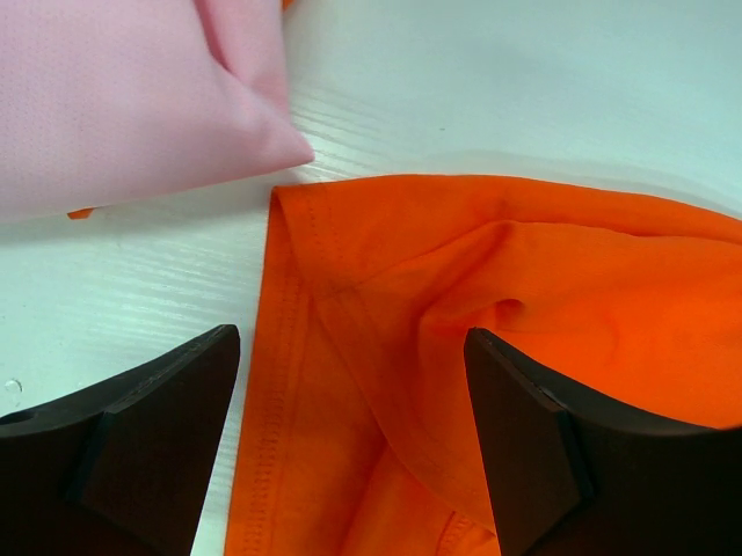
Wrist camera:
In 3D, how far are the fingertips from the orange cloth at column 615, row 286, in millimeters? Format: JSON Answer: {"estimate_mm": 104}
